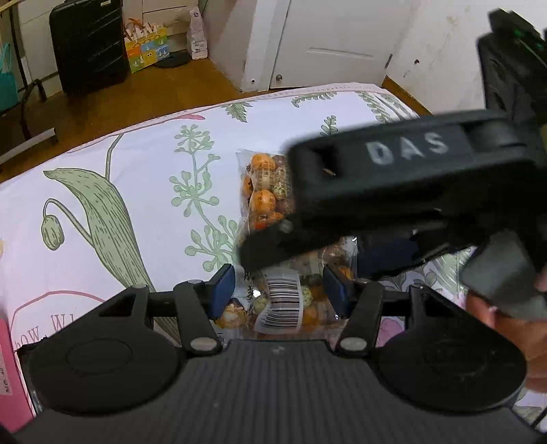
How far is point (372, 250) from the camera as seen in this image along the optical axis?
166mm

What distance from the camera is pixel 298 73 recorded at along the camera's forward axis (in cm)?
113.1

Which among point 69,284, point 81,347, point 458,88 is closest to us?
point 81,347

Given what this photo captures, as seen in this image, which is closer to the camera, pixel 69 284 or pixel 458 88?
pixel 69 284

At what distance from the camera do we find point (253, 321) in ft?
0.445

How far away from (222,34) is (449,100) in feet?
4.252

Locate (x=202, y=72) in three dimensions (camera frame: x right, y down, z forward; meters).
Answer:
(-0.391, -0.733, 1.165)

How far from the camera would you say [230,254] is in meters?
0.183

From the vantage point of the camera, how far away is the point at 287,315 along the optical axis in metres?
0.131

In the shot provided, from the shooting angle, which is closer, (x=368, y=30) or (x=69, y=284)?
(x=69, y=284)

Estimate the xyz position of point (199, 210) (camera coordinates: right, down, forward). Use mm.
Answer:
(-62, -1, 199)

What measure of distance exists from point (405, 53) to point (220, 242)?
5.433ft

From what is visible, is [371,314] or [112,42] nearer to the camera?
[371,314]

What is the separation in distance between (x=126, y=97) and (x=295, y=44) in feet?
2.682

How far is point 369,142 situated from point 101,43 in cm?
132.3

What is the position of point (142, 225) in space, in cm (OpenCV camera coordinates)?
(-10.5, 1.1, 18.2)

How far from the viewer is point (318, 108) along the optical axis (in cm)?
31.9

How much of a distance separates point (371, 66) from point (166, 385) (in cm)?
166.0

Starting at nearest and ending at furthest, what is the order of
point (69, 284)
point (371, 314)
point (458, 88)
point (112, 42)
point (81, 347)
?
point (81, 347)
point (371, 314)
point (69, 284)
point (112, 42)
point (458, 88)

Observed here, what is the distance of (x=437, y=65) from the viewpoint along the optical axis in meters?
1.081

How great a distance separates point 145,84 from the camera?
103.3 centimetres

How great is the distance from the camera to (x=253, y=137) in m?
0.262
